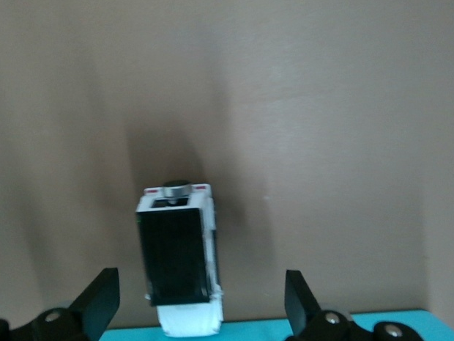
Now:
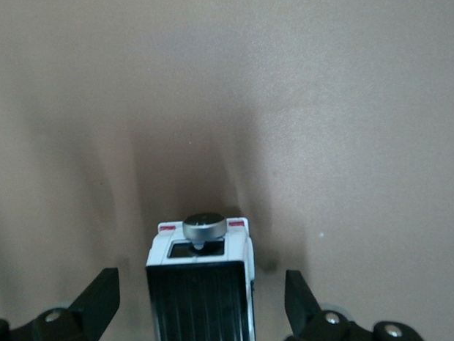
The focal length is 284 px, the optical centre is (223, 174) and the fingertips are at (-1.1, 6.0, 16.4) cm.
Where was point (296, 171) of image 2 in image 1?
[255, 151]
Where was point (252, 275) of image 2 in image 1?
[211, 224]
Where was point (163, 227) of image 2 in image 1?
[148, 191]
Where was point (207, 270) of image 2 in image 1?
[177, 214]
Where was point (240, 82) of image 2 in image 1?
[220, 77]
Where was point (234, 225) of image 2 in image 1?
[199, 188]
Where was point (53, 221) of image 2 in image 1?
[69, 190]
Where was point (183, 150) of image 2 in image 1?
[168, 133]
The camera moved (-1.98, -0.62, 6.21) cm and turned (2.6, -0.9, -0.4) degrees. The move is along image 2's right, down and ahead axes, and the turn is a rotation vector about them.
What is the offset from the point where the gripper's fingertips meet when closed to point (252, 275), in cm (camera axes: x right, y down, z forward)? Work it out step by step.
Same point in image 1: (211, 224)
Lens distortion: small
With the camera's turn undone = (211, 224) rotated by (-2.6, 0.9, 0.4) degrees = (215, 237)
Shift in y = 237 - 275 = -38 px
Pixels from centre = 237 - 174 = 63 px
Depth = (focal length × move down - pixels from centre × move ahead) / shift = (284 × (-0.62) - 63 × 6.21) / (-38) = (-176.08 - 391.23) / (-38) = -567.31 / (-38) = 14.9 cm
Right of the camera = (x - centre x) × depth / focal length = (252 - 223) × 14.9 / 284 = 1.5 cm
Down from the camera = (y - centre y) × depth / focal length = (275 - 174) × 14.9 / 284 = 5.3 cm
From the fingertips = (right, down, depth) - fingertips = (1.5, 5.3, 14.9) - (-1.1, 6.0, 16.4) = (2.6, -0.7, -1.5) cm
Is that point where the fingertips would close? maybe
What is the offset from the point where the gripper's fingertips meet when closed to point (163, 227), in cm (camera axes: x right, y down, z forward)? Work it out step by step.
Same point in image 1: (148, 191)
Lens distortion: small
With the camera's turn undone = (148, 191) rotated by (-2.6, 0.9, 0.4) degrees = (152, 203)
Shift in y = 203 - 227 = -24 px
Pixels from centre = 203 - 174 = 29 px
Depth = (focal length × move down - pixels from centre × move ahead) / shift = (284 × (-0.62) - 29 × 6.21) / (-24) = (-176.08 - 180.09) / (-24) = -356.17 / (-24) = 14.8 cm
Right of the camera = (x - centre x) × depth / focal length = (163 - 223) × 14.8 / 284 = -3.1 cm
Down from the camera = (y - centre y) × depth / focal length = (227 - 174) × 14.8 / 284 = 2.8 cm
From the fingertips = (right, down, depth) - fingertips = (-3.1, 2.8, 14.8) - (-1.1, 6.0, 16.4) = (-2.0, -3.2, -1.6) cm
Is that point where the fingertips would close? no
